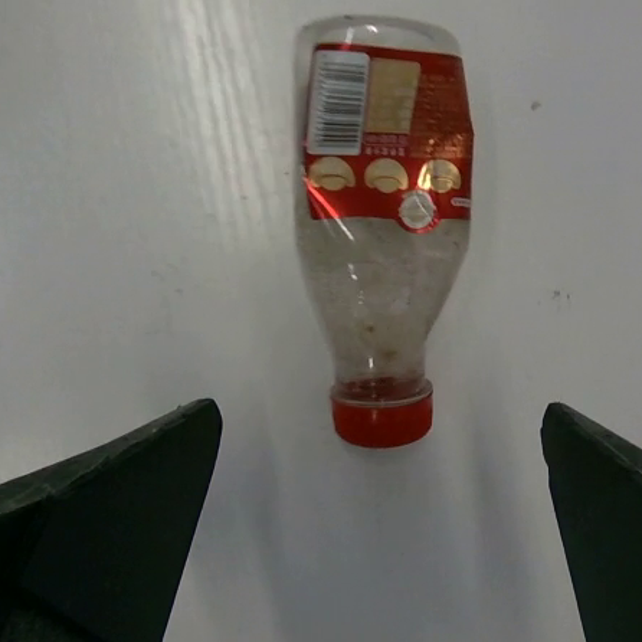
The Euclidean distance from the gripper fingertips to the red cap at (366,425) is 0.058 meters.
